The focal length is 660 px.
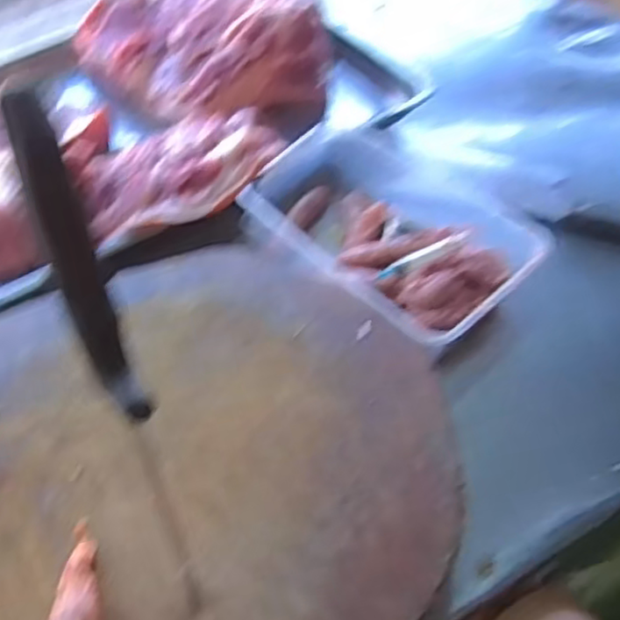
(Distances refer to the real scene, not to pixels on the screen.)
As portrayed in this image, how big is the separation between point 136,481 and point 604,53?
80.7 centimetres

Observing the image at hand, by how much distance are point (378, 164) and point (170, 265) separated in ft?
0.89

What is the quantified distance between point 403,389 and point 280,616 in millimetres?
194

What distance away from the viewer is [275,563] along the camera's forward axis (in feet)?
1.38

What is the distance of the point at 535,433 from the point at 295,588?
350 mm

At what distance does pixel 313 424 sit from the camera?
0.49 m

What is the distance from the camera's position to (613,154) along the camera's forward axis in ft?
3.06

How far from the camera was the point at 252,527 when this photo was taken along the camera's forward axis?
1.414ft

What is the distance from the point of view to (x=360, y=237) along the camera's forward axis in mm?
662

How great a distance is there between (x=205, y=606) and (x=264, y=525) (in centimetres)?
6.6

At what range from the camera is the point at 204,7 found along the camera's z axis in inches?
31.69

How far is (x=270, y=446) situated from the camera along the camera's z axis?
47.3cm

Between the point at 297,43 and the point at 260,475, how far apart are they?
546 millimetres

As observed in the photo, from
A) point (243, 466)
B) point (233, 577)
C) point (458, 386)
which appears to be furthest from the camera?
point (458, 386)

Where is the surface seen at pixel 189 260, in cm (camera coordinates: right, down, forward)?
(-11.1, -4.2, 58.3)

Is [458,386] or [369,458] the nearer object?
[369,458]

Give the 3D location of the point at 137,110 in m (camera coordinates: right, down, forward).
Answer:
(-0.223, -0.246, 0.823)

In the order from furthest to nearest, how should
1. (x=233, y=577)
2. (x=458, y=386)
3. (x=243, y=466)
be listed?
(x=458, y=386) → (x=243, y=466) → (x=233, y=577)

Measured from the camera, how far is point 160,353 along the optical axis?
496 millimetres

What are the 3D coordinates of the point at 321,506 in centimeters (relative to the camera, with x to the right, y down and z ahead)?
(0.4, 13.5, 44.9)

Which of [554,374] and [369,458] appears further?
[554,374]

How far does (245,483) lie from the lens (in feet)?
1.48
